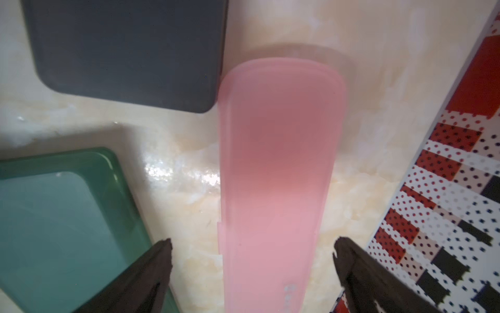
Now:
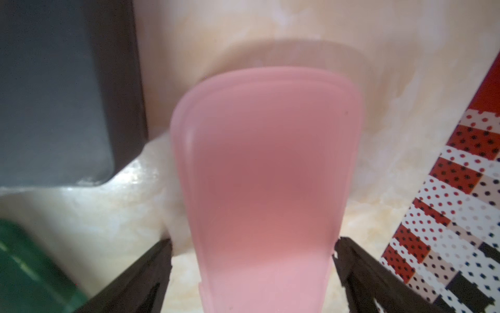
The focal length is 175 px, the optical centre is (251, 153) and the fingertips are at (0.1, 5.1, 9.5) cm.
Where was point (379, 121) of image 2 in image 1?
[377, 104]
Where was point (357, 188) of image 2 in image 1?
[358, 158]
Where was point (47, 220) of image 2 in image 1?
[134, 153]
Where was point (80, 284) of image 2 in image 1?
[142, 214]
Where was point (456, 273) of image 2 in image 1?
[439, 249]
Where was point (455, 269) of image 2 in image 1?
[439, 245]
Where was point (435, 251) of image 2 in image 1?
[423, 232]
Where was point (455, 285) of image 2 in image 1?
[438, 259]
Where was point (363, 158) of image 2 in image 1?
[363, 132]
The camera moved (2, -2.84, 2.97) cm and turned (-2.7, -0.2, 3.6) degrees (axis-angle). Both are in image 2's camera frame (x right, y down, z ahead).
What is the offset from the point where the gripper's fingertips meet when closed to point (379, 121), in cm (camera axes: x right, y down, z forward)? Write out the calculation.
In image 1: (377, 104)
Lens distortion: small
Corrected for the turn = (377, 104) rotated by (2.7, 0.2, -3.6) degrees = (376, 87)
Parallax in y = 87 - 121 = -34 px
Pixels from centre = 87 - 153 = -66 px
Depth = (focal length · move down - pixels from centre · move ahead) / parallax = (175 · (-2.84) - (-66) · 2.97) / (-34) = (-497 - (-196.02)) / (-34) = -300.98 / (-34) = 8.9 cm
Right of the camera = (x - centre x) · depth / focal length = (379 - 251) · 8.9 / 175 = 6.5 cm
Down from the camera = (y - centre y) · depth / focal length = (121 - 153) · 8.9 / 175 = -1.6 cm
Offset = (right, down, depth) - fingertips = (6.5, -1.6, 8.9) - (0.1, 5.1, 9.5) = (6.4, -6.7, -0.6) cm
Would closing now pinch that exact spot? no
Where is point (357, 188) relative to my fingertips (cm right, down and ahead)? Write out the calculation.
In image 1: (358, 158)
Lens distortion: small
Corrected for the turn = (358, 158) rotated by (2.7, 0.2, -3.6) degrees = (359, 143)
Parallax in y = 143 - 188 = -45 px
Pixels from centre = 143 - 153 = -10 px
Depth = (focal length · move down - pixels from centre · move ahead) / parallax = (175 · (-2.84) - (-10) · 2.97) / (-45) = (-497 - (-29.7)) / (-45) = -467.3 / (-45) = 10.4 cm
Right of the camera ≈ 6.3 cm
Down from the camera ≈ 1.9 cm
Offset = (right, down, depth) - fingertips = (6.3, 1.9, 10.4) - (0.1, 5.1, 9.5) = (6.2, -3.2, 0.9) cm
Would closing now pinch that exact spot? no
